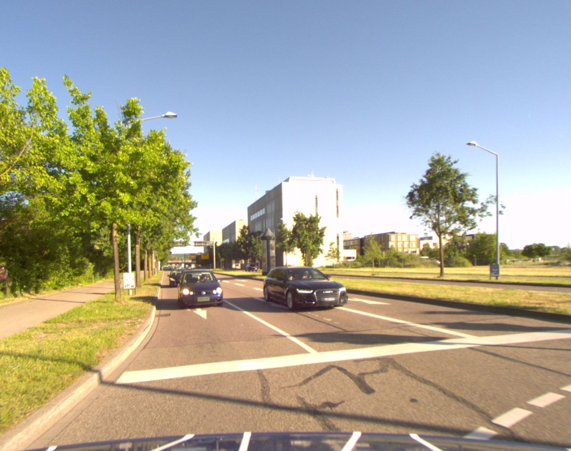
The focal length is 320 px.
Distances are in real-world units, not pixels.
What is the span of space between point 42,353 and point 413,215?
32500 millimetres

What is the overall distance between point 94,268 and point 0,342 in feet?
89.2

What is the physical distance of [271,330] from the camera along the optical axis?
26.3ft

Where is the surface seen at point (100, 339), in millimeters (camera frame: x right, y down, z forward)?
(-4049, 2459, 6370)

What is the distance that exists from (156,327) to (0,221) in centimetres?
865

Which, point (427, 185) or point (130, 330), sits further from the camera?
point (427, 185)

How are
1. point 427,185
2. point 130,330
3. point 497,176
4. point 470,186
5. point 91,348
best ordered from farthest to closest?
point 427,185 > point 470,186 > point 497,176 > point 130,330 > point 91,348

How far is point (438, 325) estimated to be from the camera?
8365 millimetres

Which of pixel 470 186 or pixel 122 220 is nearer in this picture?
pixel 122 220

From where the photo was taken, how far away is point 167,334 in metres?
7.81

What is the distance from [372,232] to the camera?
4084cm

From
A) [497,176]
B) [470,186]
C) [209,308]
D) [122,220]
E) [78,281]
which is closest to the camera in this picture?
[122,220]

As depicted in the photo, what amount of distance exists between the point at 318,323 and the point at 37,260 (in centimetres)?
1648

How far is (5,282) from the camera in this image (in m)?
13.2

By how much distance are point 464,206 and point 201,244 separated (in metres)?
49.4

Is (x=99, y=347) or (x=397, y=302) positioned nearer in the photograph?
(x=99, y=347)

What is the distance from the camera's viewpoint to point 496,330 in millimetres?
7643

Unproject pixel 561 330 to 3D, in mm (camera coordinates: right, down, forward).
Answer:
(5864, 2314, 7487)

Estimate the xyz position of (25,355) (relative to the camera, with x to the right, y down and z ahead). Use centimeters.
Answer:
(-476, 235, 514)

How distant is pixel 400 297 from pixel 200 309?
7816mm

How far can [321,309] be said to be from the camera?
11390mm

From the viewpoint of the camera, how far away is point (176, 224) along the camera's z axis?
125 feet

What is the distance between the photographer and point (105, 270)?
114 ft
